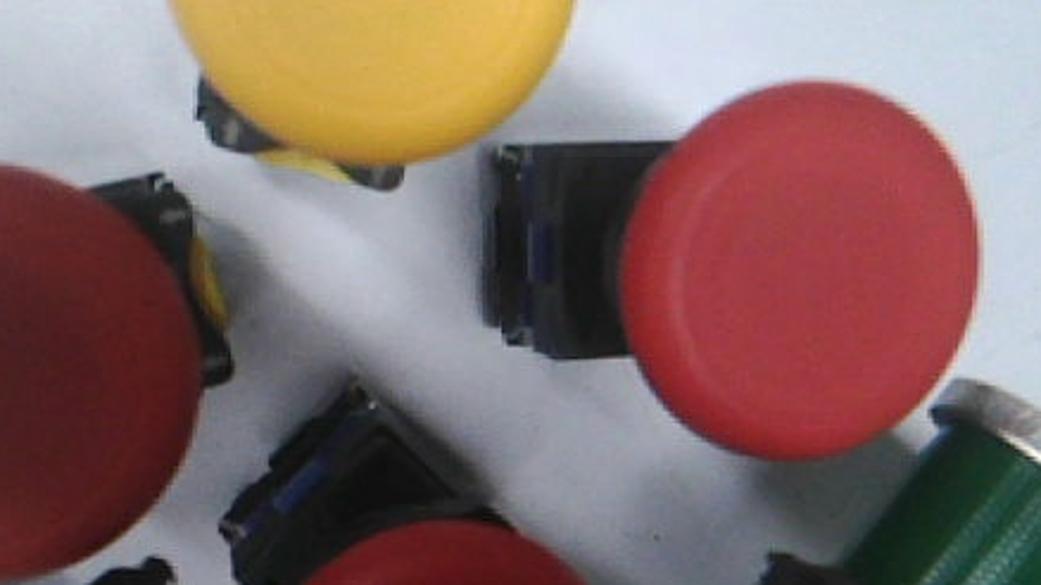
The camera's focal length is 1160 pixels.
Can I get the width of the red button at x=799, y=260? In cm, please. approximately 3.8 cm
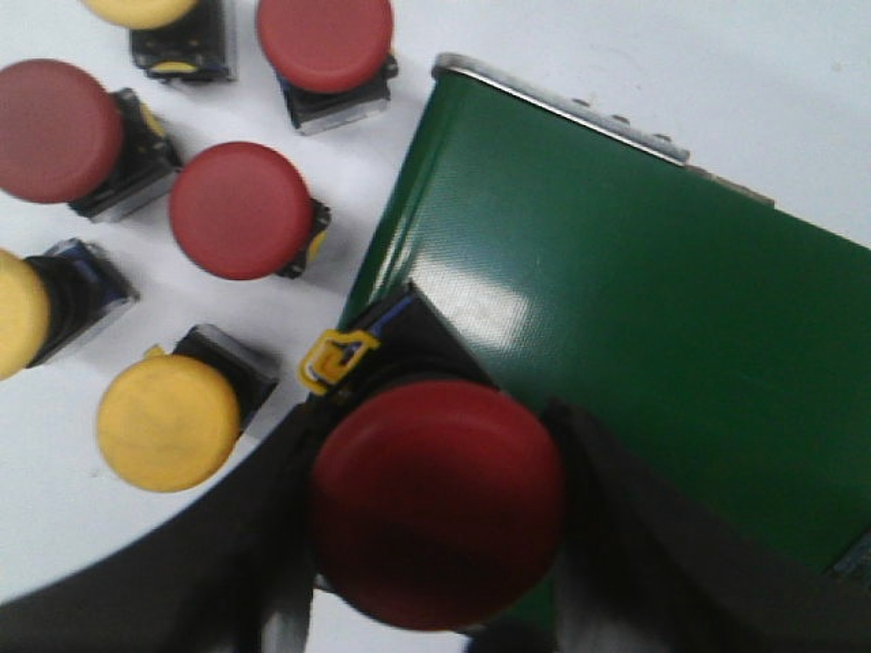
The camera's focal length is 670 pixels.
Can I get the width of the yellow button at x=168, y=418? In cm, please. approximately 3.7 cm
